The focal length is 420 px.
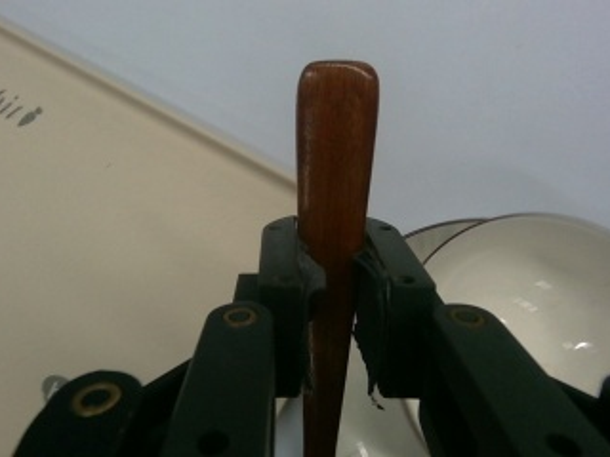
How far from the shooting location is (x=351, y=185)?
0.284ft

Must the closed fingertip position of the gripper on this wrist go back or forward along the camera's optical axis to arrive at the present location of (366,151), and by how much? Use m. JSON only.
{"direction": "back", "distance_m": 0.027}

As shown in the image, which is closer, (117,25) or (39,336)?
(39,336)

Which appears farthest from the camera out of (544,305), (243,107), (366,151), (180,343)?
(243,107)

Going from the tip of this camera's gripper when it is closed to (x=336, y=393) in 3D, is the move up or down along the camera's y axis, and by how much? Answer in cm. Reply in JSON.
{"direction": "down", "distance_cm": 3.4}

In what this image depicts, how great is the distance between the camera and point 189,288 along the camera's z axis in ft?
0.82

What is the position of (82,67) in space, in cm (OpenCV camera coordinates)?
(-15.6, -11.3, 28.5)

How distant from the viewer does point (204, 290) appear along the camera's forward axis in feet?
0.81

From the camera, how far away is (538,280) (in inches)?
7.66

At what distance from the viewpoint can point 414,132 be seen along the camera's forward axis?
0.864 feet

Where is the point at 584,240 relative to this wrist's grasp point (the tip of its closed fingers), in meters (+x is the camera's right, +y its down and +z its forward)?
(0.110, -0.001, 0.061)

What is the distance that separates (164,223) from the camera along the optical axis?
260 mm

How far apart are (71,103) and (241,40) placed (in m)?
0.13

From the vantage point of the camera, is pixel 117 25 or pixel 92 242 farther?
pixel 117 25

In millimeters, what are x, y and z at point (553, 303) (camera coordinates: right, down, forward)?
(116, 35, 197)

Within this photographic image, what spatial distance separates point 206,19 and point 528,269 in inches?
10.41

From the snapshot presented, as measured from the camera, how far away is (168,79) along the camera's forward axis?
288 mm

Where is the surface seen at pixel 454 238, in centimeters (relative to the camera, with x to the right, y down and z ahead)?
(6.1, 0.4, 17.2)

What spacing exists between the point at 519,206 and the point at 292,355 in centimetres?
21.7

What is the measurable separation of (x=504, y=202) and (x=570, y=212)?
0.122 feet

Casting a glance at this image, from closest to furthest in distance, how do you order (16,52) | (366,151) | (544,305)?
(366,151) < (544,305) < (16,52)

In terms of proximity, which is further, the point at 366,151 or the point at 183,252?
the point at 183,252

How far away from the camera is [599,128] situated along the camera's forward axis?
253 millimetres

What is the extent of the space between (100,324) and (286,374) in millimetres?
213

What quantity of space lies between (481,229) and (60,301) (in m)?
0.25

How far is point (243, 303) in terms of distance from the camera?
75 millimetres

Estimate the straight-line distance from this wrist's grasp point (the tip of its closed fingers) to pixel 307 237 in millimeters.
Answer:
22
